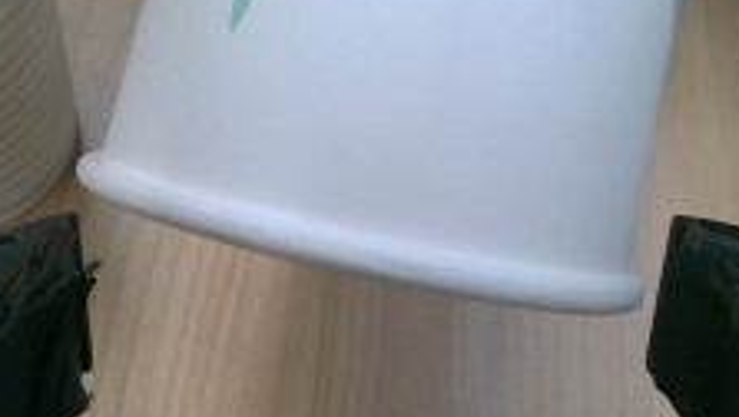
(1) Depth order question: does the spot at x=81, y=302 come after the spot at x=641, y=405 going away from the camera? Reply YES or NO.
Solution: NO
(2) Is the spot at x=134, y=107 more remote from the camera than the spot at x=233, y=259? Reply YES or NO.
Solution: NO
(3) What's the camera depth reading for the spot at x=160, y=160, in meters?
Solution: 0.082
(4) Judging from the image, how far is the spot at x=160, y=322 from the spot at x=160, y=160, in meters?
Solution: 0.113
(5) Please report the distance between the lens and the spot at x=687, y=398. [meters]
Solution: 0.099
